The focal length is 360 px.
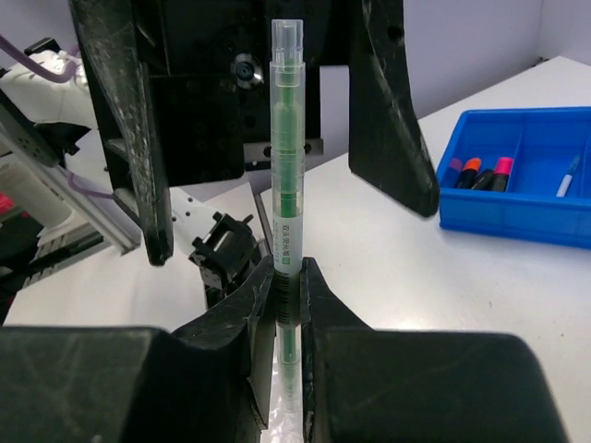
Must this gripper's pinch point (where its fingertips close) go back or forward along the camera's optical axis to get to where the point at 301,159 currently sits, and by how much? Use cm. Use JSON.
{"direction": "back", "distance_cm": 4.1}

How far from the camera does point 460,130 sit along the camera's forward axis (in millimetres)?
567

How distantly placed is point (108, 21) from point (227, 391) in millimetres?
130

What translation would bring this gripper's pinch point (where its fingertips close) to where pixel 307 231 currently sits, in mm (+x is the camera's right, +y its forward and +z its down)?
(12, 498, 3)

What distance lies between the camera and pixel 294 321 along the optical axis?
0.269ft

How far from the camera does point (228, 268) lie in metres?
0.482

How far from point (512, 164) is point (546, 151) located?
8.9 cm

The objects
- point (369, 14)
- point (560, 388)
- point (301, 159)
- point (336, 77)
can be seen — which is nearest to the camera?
point (301, 159)

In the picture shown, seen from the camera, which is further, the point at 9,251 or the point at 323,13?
the point at 9,251

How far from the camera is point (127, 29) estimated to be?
126mm

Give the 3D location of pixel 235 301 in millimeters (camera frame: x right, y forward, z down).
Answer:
(-18, 95, 22)

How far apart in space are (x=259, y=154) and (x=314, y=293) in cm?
10.3

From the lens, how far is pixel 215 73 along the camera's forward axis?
0.531 ft

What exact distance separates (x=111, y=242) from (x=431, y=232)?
65.6 centimetres

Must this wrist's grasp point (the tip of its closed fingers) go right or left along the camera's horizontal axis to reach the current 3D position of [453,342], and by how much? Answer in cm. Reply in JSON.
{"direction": "right", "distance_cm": 2.0}

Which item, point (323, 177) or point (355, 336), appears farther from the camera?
point (323, 177)

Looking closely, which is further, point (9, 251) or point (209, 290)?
point (9, 251)

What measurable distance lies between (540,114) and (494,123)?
0.064 m

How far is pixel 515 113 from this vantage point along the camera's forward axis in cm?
55.2

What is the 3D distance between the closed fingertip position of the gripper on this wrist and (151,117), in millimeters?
75

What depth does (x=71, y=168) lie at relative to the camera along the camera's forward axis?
17.43 inches

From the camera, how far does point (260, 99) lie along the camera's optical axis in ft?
0.588

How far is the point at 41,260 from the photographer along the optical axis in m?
0.903

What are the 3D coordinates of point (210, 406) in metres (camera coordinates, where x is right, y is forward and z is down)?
(-0.012, 0.048, 0.025)

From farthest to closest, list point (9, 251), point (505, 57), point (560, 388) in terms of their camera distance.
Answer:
point (9, 251) → point (505, 57) → point (560, 388)

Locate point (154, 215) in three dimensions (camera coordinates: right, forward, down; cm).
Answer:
(-4.2, 10.1, -0.1)

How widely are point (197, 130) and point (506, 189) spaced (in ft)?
1.521
